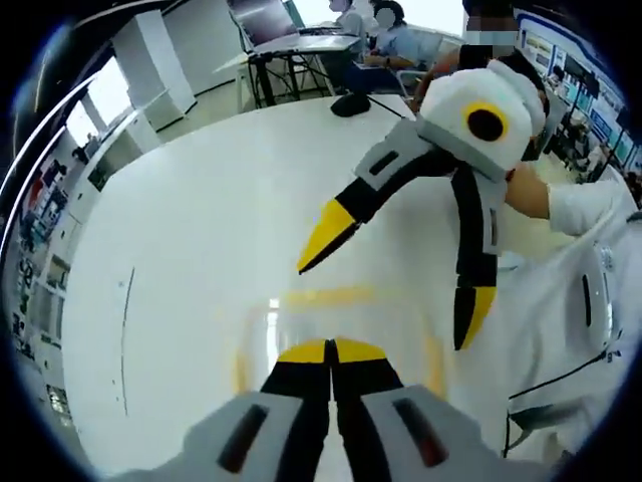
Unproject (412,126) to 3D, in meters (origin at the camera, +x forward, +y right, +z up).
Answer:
(0.122, 0.060, 0.078)

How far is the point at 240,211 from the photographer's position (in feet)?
0.914

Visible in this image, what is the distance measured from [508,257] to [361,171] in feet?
0.740

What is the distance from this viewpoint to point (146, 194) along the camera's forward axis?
35.9 centimetres

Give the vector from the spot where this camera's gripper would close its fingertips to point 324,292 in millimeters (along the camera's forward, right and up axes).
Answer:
(86, 1, -3)

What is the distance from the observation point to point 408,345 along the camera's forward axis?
0.566 feet

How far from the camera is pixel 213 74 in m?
2.650

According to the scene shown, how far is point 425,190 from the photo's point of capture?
25.8 centimetres

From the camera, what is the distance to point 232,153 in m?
0.360

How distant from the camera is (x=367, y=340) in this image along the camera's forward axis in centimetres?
18.2

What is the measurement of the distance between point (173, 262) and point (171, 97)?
3593 mm

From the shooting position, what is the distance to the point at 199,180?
0.335 metres

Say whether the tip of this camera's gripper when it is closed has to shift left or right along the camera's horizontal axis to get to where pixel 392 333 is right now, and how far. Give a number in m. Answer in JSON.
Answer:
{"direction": "right", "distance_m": 0.066}

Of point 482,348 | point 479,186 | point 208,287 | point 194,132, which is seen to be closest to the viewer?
point 479,186

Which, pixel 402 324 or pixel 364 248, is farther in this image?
pixel 364 248

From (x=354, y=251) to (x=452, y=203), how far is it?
0.499 feet

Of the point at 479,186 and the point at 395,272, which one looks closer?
the point at 479,186

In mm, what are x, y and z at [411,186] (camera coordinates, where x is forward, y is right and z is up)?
(264, 116, 73)

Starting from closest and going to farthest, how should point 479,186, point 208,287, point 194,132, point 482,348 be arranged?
point 479,186
point 482,348
point 208,287
point 194,132

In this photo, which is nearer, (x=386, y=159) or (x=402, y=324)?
(x=386, y=159)

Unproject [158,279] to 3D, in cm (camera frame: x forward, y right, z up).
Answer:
(24.1, -25.1, -5.9)

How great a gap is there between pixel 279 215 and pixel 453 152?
0.693ft

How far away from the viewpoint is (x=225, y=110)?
2129 millimetres

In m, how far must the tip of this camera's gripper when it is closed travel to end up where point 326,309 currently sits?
0.079

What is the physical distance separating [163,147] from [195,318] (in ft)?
1.962

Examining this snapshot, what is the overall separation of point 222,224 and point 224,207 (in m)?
0.032

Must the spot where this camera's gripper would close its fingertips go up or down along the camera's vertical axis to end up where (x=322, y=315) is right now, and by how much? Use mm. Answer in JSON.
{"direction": "down", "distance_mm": 24}
